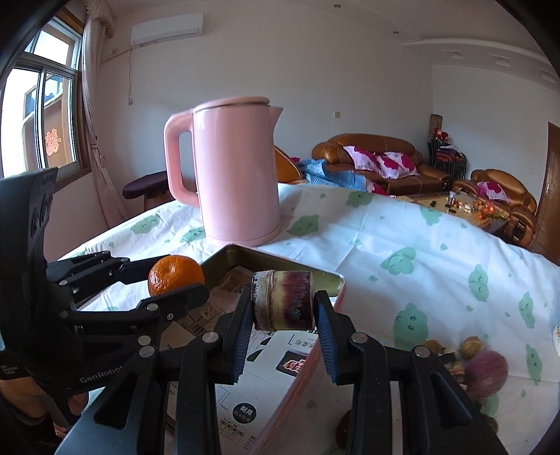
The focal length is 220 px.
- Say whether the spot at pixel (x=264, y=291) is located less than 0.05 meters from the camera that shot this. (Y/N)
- N.
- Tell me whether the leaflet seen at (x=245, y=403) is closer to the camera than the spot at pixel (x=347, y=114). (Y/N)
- Y.
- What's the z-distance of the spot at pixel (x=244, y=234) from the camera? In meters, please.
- 0.329 meters.
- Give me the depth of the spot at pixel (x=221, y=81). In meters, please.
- 1.774 meters.
